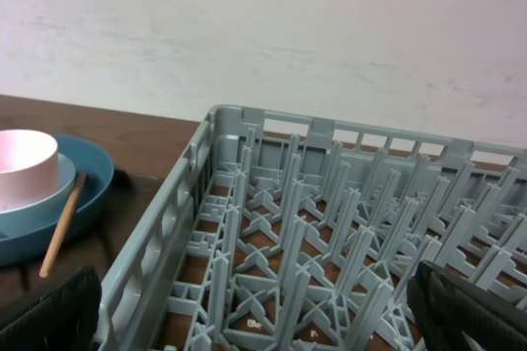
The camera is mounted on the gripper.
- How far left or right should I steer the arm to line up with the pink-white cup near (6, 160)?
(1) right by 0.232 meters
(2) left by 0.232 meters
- (2)
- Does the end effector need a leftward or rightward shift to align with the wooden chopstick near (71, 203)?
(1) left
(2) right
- (1)
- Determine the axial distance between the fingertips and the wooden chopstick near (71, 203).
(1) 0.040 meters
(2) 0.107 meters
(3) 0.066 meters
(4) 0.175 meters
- (4)
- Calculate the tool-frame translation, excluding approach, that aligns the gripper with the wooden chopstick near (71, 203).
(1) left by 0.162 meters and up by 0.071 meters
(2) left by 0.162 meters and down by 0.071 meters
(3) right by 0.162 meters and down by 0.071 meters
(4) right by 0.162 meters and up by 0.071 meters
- (2)
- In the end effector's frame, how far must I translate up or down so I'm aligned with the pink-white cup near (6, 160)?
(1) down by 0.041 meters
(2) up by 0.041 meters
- (1)
